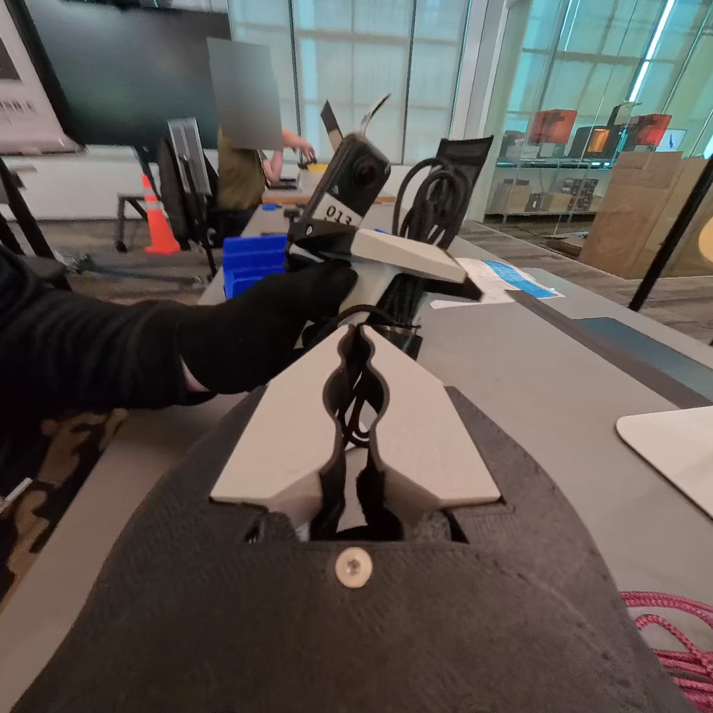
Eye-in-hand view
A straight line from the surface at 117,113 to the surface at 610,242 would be 466 centimeters long.
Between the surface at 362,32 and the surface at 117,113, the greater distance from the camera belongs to the surface at 362,32.
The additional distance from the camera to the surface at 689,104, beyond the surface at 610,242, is 115 centimeters.
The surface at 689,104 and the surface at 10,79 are 661 centimeters apart.
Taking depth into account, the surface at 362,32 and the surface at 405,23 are 56 centimeters apart.
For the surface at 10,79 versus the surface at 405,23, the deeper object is the surface at 405,23.
